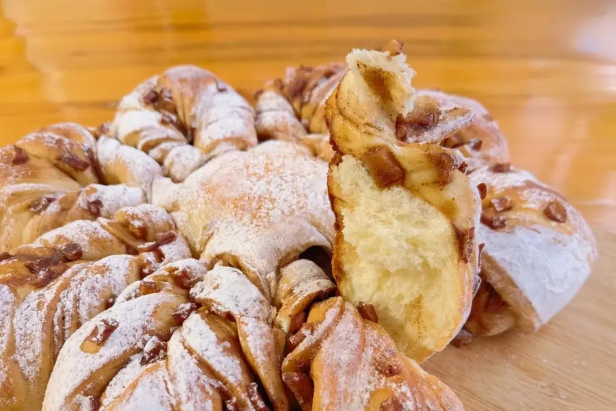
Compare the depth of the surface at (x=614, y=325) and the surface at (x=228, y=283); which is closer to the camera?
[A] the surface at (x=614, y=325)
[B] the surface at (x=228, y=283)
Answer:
[B] the surface at (x=228, y=283)
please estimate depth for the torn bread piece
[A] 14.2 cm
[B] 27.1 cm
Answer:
[B] 27.1 cm
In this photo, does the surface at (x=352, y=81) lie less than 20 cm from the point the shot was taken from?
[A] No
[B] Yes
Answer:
[A] No
